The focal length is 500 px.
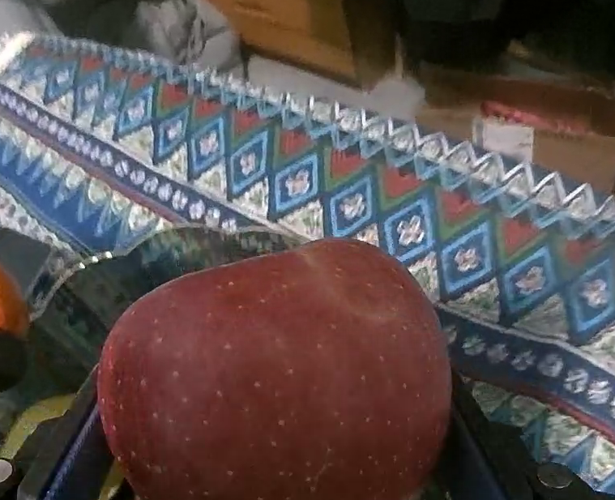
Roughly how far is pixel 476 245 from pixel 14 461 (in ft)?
0.762

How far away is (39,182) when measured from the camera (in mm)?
351

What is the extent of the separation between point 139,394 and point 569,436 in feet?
0.611

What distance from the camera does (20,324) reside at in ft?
0.462

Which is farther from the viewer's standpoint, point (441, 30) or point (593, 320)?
point (441, 30)

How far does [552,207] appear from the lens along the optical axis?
244mm

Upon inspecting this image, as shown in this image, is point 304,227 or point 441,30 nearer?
point 304,227

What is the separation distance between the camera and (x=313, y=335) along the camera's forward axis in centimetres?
7.5

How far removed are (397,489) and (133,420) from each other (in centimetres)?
4.6

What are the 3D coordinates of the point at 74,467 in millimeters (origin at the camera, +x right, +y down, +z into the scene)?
(-41, 39, 76)

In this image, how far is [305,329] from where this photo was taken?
7.5 cm

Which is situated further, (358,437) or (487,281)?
(487,281)

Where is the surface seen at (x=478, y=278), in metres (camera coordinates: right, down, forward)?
(0.088, 0.014, 0.246)

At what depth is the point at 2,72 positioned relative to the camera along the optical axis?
41.7 cm

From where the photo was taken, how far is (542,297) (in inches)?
8.76

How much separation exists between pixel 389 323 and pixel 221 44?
33.29 inches

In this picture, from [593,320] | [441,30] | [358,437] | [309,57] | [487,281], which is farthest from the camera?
[309,57]

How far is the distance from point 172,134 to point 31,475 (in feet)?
0.963

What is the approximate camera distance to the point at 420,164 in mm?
273

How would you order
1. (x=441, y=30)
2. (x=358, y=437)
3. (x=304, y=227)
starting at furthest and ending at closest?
(x=441, y=30) → (x=304, y=227) → (x=358, y=437)

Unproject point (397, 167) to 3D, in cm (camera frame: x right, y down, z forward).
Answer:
(5.1, -4.6, 27.7)

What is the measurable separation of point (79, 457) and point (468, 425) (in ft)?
0.236

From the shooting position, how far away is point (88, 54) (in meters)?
0.385
